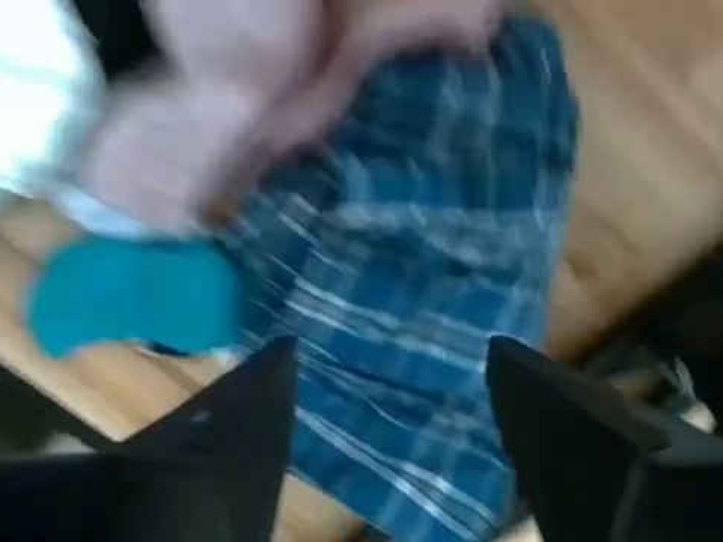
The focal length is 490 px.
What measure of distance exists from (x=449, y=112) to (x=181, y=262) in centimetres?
19.3

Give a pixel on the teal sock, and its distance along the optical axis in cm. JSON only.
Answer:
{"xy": [136, 294], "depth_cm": 32.3}

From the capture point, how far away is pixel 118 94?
0.235 metres

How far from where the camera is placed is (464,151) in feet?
0.736

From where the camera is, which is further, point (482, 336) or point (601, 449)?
point (482, 336)

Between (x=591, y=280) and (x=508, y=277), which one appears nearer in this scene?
(x=508, y=277)

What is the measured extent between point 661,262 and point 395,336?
0.179 metres

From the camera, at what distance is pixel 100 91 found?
0.232 meters

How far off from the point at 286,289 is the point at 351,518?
243mm

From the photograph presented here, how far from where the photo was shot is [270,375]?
0.264 ft

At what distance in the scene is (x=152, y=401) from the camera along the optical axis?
367mm

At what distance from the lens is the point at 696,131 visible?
10.71 inches

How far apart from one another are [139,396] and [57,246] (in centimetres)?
12.5

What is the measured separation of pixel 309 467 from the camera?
27.9 centimetres

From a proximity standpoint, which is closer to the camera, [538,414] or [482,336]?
[538,414]

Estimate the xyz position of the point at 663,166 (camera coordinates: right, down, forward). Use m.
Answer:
(0.173, -0.060, 0.280)

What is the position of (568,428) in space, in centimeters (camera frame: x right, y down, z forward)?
(3.2, 2.4, 7.5)

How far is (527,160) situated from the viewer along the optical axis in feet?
0.774
